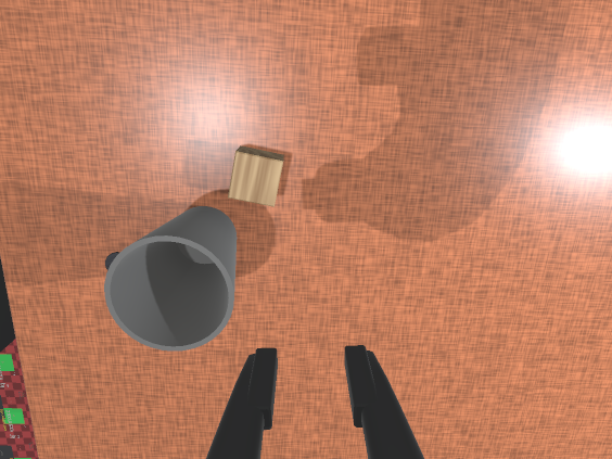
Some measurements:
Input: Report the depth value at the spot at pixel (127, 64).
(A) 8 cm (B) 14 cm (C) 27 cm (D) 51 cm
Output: (C) 27 cm
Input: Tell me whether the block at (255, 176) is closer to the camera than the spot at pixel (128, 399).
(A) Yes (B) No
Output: (A) Yes
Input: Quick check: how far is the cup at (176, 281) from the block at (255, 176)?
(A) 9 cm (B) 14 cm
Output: (A) 9 cm
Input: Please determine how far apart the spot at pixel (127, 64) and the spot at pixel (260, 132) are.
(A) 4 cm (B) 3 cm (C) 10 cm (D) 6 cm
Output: (C) 10 cm
